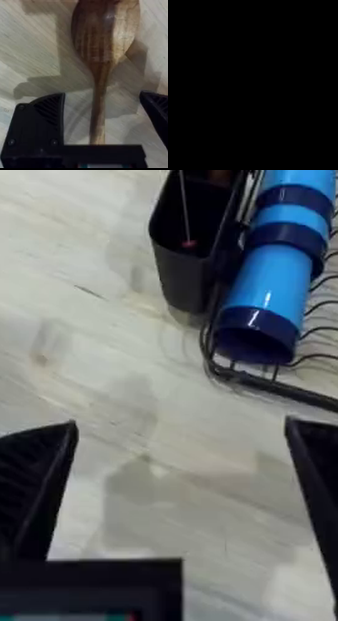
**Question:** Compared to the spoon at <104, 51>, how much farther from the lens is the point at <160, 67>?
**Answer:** ~0.043 m

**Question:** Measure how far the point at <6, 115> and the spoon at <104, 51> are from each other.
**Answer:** ~0.135 m

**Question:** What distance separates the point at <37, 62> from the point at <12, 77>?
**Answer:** ~0.031 m

